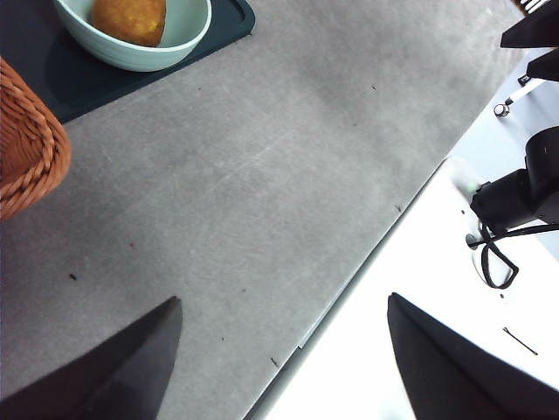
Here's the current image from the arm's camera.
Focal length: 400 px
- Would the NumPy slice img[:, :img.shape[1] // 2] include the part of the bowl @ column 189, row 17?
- yes
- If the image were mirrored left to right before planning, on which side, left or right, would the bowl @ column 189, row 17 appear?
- right
